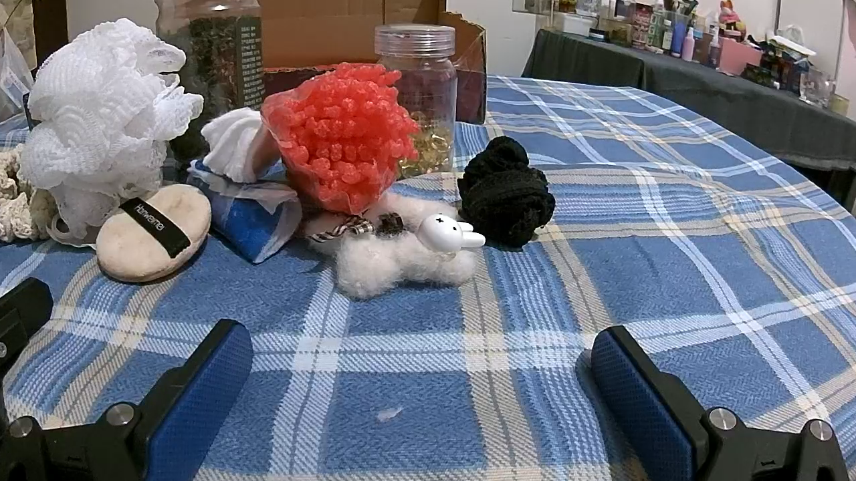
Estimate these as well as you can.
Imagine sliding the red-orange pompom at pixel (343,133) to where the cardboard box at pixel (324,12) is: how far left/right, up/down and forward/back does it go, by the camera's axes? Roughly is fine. Left 99 millimeters, up 234 millimeters, forward 353 millimeters.
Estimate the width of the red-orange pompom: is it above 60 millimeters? No.
